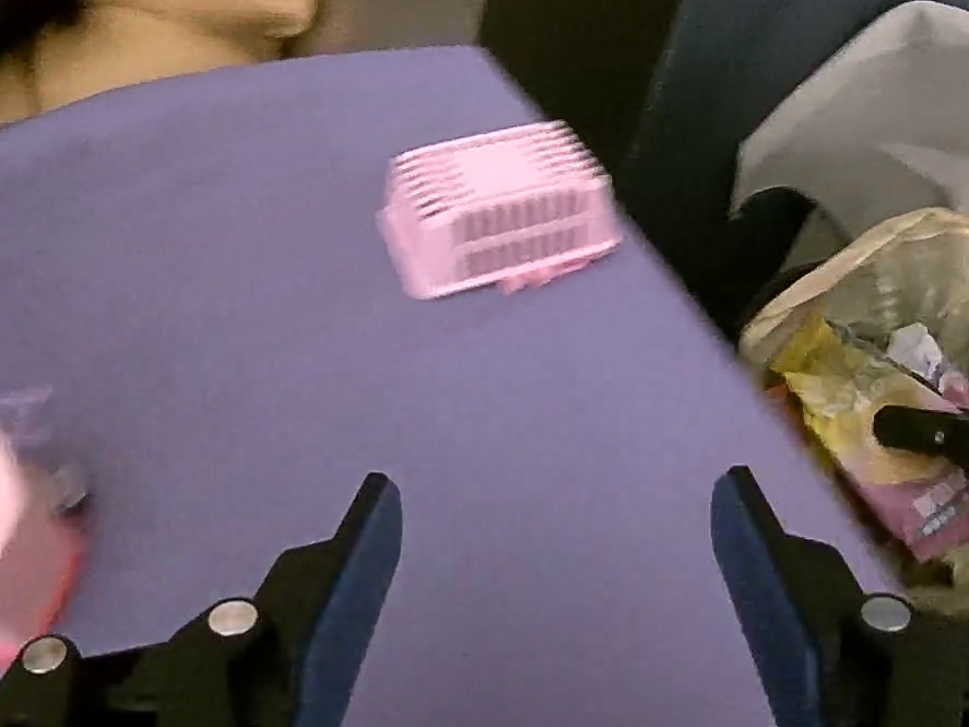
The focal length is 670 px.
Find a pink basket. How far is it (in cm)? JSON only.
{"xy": [513, 207], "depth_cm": 23.4}
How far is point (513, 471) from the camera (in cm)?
19.8
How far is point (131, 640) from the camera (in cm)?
13.7
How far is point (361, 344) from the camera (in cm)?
22.0
